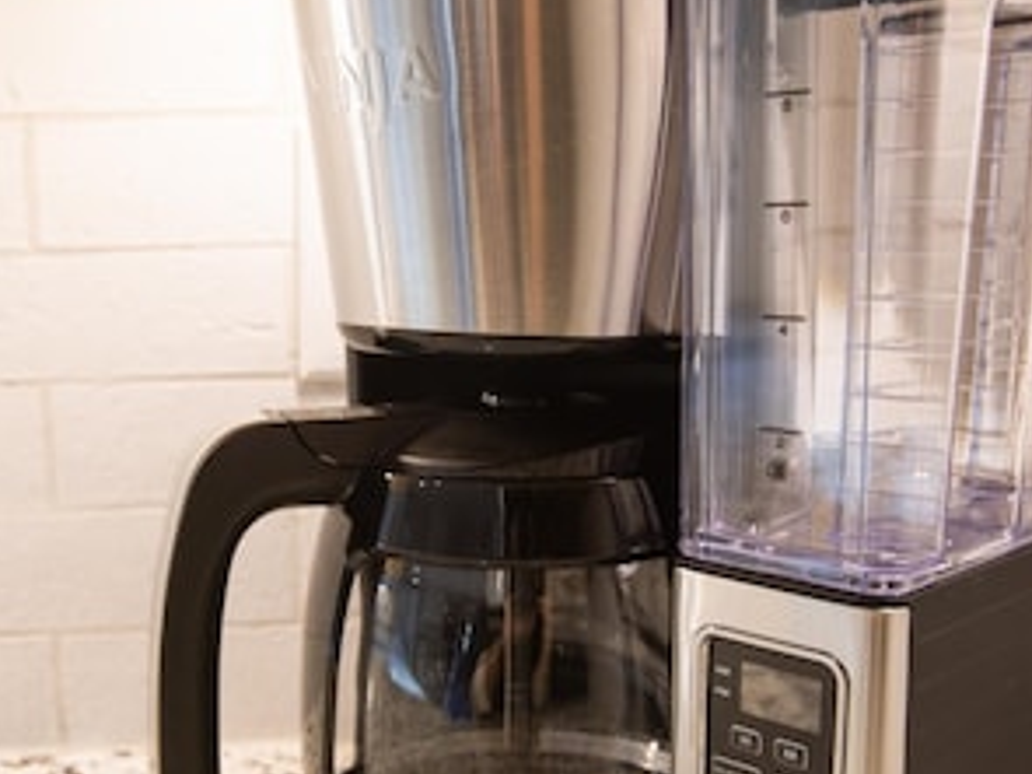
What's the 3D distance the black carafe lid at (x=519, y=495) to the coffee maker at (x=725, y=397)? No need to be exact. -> Straight line: 0.07 metres.
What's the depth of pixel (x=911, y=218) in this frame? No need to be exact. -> That's 0.48 metres.
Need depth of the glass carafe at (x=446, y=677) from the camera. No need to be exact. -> The camera is 0.57 metres from the glass carafe at (x=446, y=677).
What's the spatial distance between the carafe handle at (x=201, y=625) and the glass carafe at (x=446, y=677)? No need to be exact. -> Approximately 0.08 metres.
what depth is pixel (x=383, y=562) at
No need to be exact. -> I'd estimate 0.56 metres.
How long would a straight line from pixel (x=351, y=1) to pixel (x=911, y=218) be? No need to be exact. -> The distance is about 0.17 metres.
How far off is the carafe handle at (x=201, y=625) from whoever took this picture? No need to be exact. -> Somewhere near 0.54 metres.
